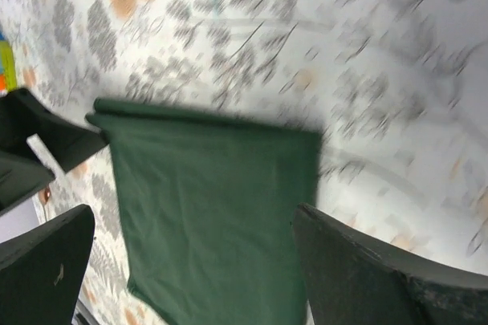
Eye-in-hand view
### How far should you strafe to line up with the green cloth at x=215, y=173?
Right 15 mm

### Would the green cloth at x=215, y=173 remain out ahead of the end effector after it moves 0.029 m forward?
Yes

